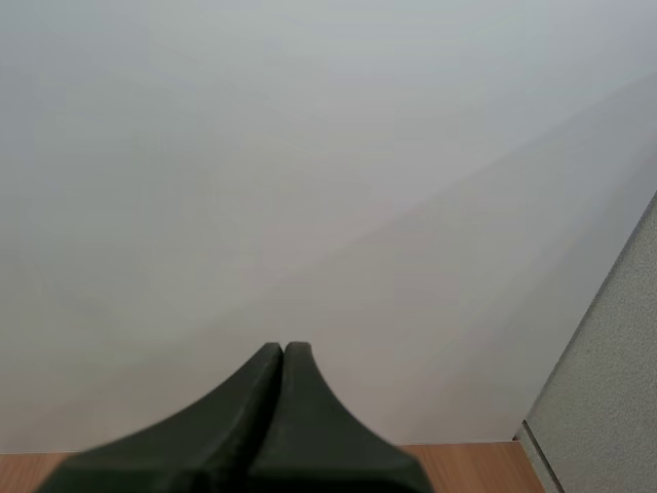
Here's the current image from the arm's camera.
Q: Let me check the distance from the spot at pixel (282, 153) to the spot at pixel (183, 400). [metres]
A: ~0.380 m.
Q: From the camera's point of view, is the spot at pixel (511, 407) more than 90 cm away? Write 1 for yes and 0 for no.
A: 0
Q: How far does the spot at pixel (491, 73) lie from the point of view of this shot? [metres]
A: ~0.346 m.
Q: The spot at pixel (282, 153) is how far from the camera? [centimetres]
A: ~36.7 cm.
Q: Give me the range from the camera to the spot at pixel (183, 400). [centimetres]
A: ~54.5 cm.
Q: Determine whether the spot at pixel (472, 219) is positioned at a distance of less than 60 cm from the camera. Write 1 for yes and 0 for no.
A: 1
